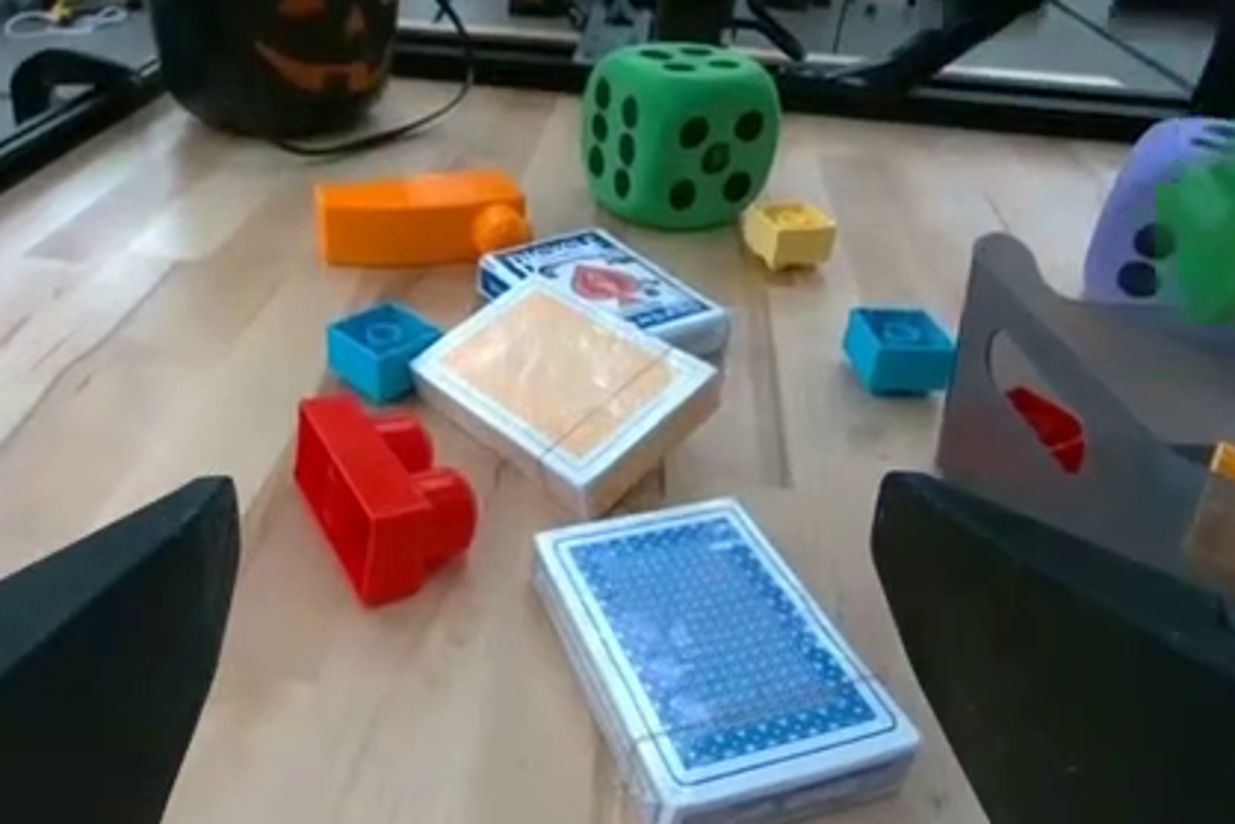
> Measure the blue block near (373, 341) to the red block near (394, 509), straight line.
4.1 inches
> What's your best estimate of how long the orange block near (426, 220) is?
3.9 inches
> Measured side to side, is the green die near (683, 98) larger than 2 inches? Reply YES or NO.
YES
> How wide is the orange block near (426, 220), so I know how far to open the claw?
1.7 inches
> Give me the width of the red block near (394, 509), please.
1.7 inches
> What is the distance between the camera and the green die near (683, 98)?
18.5 inches
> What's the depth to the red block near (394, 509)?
10.8 inches
